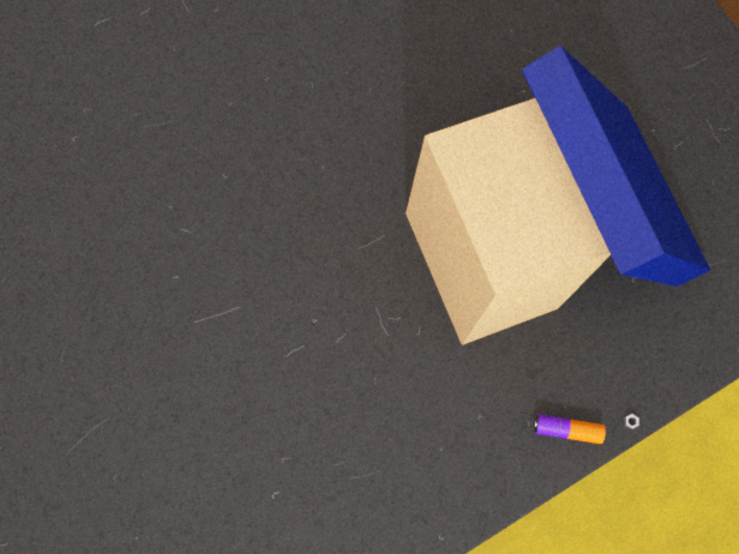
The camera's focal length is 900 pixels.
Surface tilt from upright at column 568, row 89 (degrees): 56
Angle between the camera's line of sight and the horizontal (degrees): 73
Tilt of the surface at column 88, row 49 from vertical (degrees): 90
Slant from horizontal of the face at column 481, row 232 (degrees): 0
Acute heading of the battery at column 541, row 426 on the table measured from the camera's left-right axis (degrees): 9
